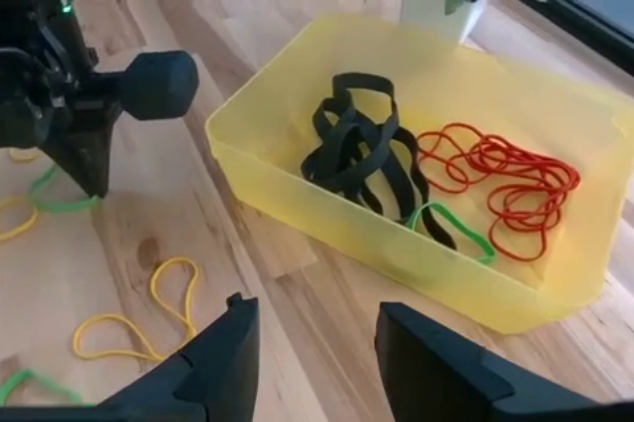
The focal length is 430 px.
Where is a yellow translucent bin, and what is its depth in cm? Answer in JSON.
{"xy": [575, 121], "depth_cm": 34.2}
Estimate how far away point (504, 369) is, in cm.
6.8
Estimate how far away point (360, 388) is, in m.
0.263
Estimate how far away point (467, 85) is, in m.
0.381
